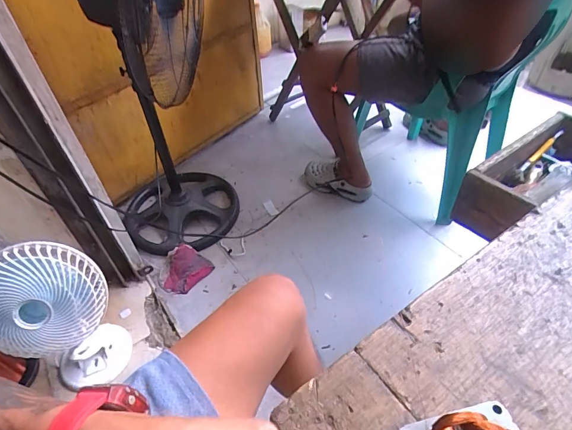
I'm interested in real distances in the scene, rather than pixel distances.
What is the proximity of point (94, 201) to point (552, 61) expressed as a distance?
7.818 ft

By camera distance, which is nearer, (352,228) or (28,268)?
(28,268)

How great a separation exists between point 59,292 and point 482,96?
1.085 metres

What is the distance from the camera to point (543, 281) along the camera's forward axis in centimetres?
34.8

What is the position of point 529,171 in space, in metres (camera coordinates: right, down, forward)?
(0.514, -0.092, 0.771)

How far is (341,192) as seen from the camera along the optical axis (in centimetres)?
134.4

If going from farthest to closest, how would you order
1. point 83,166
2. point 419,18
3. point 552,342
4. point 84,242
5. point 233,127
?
point 233,127 > point 419,18 > point 84,242 > point 83,166 > point 552,342

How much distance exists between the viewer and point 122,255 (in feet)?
3.022

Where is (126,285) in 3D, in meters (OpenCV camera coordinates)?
(-0.438, 0.193, 0.983)

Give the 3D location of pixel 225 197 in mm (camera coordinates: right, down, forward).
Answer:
(-250, -71, 1474)

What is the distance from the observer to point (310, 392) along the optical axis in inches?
11.27

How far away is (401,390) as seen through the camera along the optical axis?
0.286 metres

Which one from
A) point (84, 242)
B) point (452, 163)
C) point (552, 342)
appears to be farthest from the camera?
point (452, 163)

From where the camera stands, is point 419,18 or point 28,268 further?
point 419,18

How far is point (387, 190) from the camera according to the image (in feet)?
4.567

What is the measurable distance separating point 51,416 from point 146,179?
1.326m

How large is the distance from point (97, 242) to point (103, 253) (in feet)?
0.139

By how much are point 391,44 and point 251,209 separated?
0.727m

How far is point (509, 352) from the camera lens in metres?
0.303

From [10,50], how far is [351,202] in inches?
41.07

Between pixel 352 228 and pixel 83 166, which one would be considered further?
pixel 352 228

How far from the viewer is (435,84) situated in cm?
96.0

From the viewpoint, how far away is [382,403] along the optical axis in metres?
0.279
